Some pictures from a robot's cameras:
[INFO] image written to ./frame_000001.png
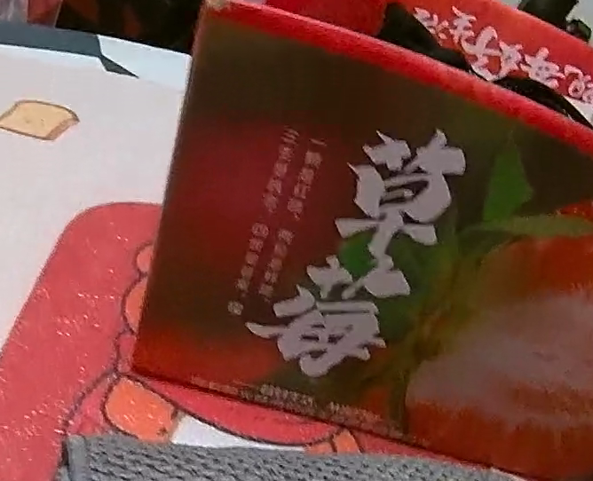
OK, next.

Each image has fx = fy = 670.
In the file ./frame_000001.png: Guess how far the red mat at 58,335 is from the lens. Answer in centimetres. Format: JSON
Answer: {"value_cm": 21.8}
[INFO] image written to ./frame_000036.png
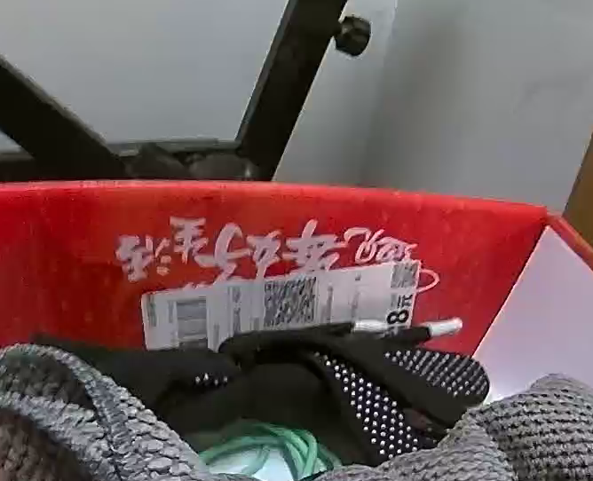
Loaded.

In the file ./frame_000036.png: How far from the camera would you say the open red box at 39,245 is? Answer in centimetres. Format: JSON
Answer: {"value_cm": 24.1}
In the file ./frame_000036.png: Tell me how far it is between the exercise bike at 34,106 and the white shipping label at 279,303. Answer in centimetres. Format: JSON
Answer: {"value_cm": 57.3}
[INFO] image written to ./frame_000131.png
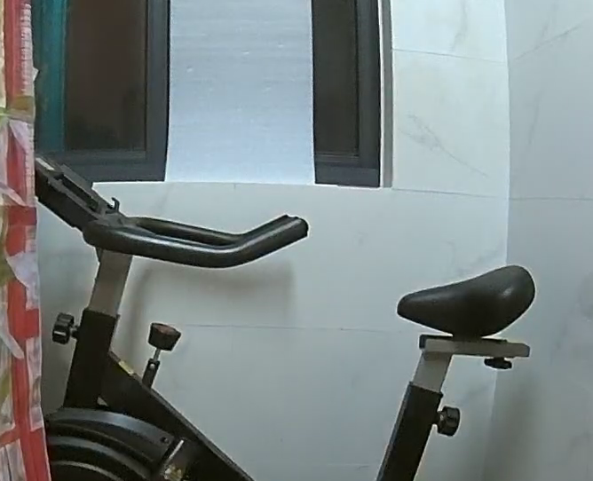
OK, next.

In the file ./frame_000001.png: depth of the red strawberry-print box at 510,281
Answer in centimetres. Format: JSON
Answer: {"value_cm": 18.5}
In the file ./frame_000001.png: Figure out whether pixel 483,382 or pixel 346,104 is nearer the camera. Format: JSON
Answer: {"value": "pixel 346,104"}
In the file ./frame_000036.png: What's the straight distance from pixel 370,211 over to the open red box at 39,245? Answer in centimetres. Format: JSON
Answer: {"value_cm": 13.6}
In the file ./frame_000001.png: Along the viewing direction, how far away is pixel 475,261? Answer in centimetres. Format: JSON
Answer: {"value_cm": 18.2}
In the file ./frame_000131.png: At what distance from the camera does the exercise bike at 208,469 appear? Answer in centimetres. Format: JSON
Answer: {"value_cm": 109.7}
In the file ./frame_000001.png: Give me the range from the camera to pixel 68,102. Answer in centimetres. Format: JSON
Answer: {"value_cm": 36.7}
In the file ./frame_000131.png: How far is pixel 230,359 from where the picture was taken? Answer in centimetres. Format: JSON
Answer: {"value_cm": 136.0}
